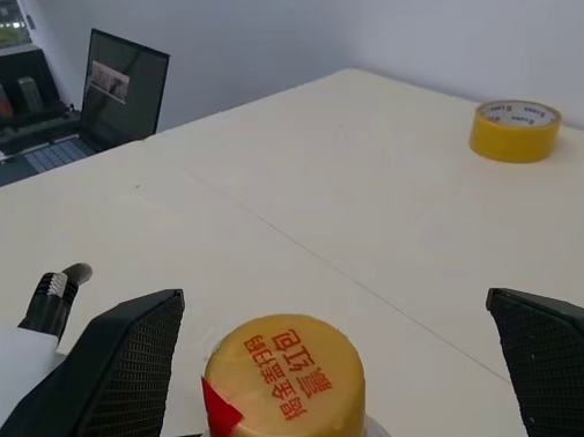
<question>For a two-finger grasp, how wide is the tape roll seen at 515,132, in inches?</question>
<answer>A grasp on the tape roll seen at 515,132 requires a jaw opening of about 3.6 inches.</answer>
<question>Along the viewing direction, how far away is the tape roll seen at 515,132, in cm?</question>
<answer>The tape roll seen at 515,132 sits 49.8 centimeters from the camera.</answer>
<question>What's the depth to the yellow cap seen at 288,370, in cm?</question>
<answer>Seen from the camera, the yellow cap seen at 288,370 lies at a depth of 8.6 centimeters.</answer>
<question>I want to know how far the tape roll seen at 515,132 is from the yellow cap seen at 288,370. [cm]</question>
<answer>The straight-line distance between the tape roll seen at 515,132 and the yellow cap seen at 288,370 is 50.7 centimeters.</answer>
